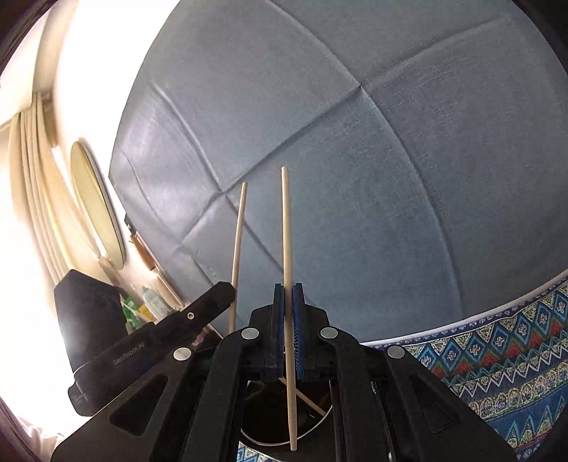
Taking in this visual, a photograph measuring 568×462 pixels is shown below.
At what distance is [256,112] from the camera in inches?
7.93

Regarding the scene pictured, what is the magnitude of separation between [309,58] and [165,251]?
46.9 cm

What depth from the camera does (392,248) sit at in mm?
207

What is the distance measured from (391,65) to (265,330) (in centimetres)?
20.8

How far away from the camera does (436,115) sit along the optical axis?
0.414 feet

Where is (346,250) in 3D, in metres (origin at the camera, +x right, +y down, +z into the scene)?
(0.070, 0.015, 0.235)

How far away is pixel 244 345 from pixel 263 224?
20.8cm

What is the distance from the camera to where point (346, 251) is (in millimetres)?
235

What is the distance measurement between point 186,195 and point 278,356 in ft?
1.01

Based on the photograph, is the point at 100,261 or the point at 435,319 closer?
the point at 435,319

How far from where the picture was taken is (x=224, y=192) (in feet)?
0.90

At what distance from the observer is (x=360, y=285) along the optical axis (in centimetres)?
25.0

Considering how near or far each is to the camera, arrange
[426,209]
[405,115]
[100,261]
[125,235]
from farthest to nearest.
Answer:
1. [100,261]
2. [125,235]
3. [426,209]
4. [405,115]

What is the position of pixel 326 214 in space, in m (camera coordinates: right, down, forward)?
(0.045, -0.023, 0.225)

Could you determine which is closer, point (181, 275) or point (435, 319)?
point (435, 319)

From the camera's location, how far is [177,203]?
1.118 feet

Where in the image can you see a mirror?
[95, 203]

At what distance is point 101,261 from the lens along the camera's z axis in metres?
0.89
